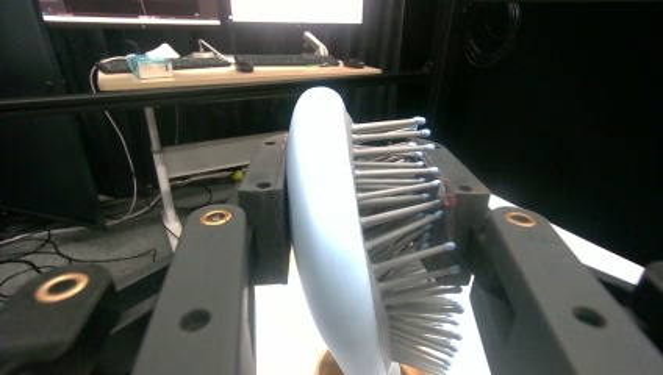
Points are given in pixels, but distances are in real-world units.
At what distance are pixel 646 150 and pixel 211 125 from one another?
1.604m

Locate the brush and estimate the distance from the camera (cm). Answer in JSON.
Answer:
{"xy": [326, 235], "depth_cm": 7.7}

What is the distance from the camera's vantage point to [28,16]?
1.036 metres

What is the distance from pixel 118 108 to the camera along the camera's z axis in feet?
2.805

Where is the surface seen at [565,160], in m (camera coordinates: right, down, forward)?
(0.795, -0.095, 1.149)

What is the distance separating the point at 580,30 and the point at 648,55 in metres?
0.201

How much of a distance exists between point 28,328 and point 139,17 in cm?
149.8

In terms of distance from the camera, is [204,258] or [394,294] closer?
[204,258]

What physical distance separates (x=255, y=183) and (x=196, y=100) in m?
0.971

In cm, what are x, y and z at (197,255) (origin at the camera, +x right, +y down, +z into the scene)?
(-2.6, 1.3, 6.6)

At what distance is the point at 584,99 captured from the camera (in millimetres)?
1067

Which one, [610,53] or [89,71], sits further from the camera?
[89,71]

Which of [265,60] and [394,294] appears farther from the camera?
[265,60]

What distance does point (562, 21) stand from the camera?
1.084 m

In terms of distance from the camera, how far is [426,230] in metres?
0.093

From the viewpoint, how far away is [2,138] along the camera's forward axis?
4.111 feet

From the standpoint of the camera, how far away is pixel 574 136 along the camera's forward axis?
3.642 ft

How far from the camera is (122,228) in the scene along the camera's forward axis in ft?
5.331
